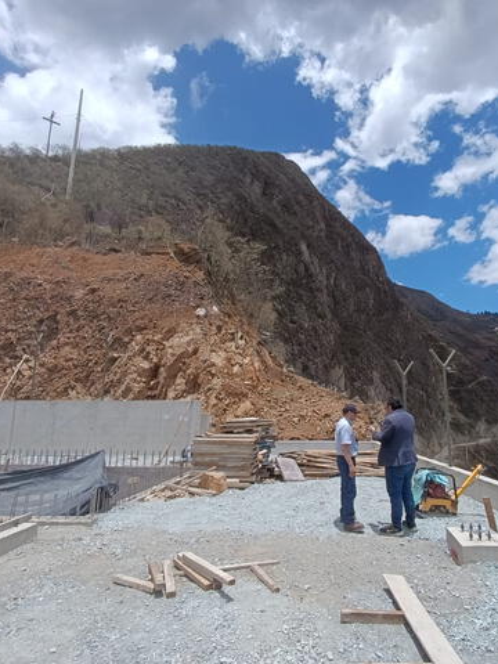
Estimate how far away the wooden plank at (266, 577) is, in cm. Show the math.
Edges: (252, 565), (278, 592)
True size ~ 37.2 cm
Size in pixels = sqrt((278 - 252)**2 + (592 - 565)**2) = 37 px
Focal length ~ 500 px
Distance = focal length * true size / size in pixels = 500 * 37.2 / 37 = 502.7 cm
